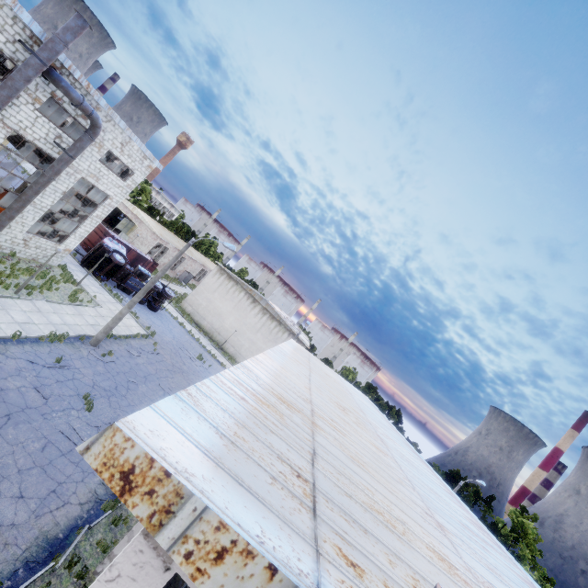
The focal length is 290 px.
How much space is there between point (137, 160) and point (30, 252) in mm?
9741

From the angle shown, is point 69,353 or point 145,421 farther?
point 69,353

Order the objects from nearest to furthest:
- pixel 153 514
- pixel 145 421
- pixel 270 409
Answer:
pixel 153 514 < pixel 145 421 < pixel 270 409

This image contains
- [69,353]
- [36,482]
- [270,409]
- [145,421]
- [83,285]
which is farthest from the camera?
[83,285]

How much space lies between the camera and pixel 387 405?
58.3 metres

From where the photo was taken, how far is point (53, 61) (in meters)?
13.3

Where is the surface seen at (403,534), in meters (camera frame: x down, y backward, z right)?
(2.81, -3.44, 1.28)

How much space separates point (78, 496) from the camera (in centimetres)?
1015

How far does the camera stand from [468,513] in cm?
749

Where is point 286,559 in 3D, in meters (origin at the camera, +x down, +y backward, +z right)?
(1.65, -1.83, -0.05)

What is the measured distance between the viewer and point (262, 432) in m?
3.28

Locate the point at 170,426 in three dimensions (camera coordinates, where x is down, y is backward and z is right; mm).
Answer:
(1005, -2227, -936)

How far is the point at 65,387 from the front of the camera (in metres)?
13.7

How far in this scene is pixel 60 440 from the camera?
37.1 feet

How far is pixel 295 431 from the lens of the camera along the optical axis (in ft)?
13.3

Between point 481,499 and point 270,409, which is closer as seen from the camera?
point 270,409

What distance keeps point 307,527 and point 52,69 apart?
828 inches

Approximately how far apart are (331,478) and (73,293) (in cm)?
2380

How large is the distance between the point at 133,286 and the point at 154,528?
1270 inches

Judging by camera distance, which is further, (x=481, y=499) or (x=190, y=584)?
(x=481, y=499)

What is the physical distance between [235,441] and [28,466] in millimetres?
11688

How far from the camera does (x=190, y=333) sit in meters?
34.0

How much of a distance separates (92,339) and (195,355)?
1274cm
